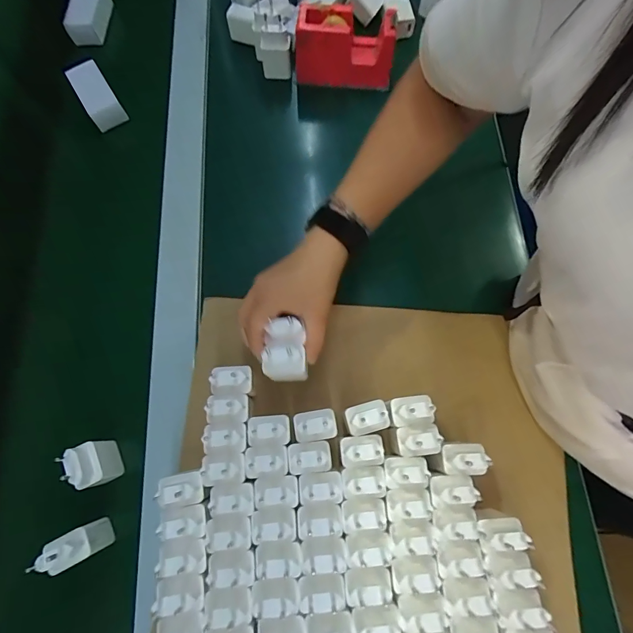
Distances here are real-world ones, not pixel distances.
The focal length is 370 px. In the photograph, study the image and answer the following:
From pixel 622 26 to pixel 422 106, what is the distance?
0.198 m

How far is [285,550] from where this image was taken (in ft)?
1.073

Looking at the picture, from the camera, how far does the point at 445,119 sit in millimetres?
343

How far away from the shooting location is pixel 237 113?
0.718 meters

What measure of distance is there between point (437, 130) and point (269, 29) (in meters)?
0.300

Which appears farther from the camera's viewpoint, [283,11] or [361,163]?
[283,11]

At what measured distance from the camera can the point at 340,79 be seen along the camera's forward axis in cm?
54.7

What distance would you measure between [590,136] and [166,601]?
1.367 ft

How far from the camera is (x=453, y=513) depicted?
33.5 cm

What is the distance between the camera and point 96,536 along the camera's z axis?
1.159 ft

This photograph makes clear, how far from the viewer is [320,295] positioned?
0.339 metres

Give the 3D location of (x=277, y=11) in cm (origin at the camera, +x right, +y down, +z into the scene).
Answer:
(-5.2, -41.0, 50.2)

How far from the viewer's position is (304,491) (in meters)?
0.324

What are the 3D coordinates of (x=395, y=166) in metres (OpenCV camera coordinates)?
(0.074, -0.141, 0.348)

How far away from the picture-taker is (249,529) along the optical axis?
0.329 m

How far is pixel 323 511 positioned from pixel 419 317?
230 mm

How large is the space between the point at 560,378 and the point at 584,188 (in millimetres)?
183

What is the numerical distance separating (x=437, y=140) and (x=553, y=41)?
0.590 ft

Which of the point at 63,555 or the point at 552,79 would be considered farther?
the point at 63,555

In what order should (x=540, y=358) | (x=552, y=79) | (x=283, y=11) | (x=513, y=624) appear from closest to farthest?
1. (x=552, y=79)
2. (x=513, y=624)
3. (x=540, y=358)
4. (x=283, y=11)

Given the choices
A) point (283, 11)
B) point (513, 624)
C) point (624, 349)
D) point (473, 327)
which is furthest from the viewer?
point (283, 11)

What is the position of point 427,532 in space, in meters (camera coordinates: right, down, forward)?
(0.098, 0.190, 0.329)

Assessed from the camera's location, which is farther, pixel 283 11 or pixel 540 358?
pixel 283 11
